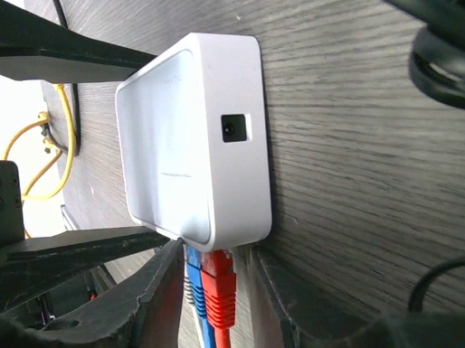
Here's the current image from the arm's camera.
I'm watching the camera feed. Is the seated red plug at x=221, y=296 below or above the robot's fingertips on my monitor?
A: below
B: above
A
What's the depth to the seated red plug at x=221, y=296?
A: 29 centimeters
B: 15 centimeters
B
